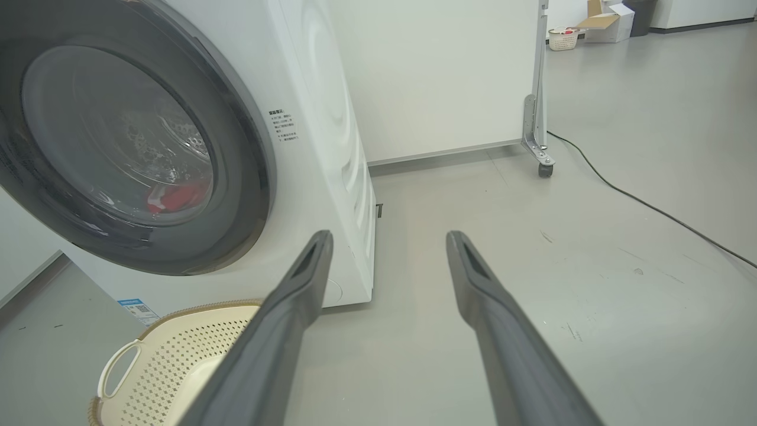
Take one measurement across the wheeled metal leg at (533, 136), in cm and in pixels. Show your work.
True size ≈ 24.2 cm
Opposite edges: (524, 105), (545, 176)
Size in pixels = √((545 - 524)² + (176 - 105)²) = 74 px
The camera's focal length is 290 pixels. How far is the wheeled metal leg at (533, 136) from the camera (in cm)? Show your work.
Depth = focal length · true size / size in pixels = 290 · 24.2 / 74 = 94.8 cm
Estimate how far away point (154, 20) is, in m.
0.290
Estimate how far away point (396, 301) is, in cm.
63.9
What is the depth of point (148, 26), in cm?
29.6
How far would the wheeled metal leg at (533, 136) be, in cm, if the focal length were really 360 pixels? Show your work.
Depth = focal length · true size / size in pixels = 360 · 24.2 / 74 = 117.7 cm
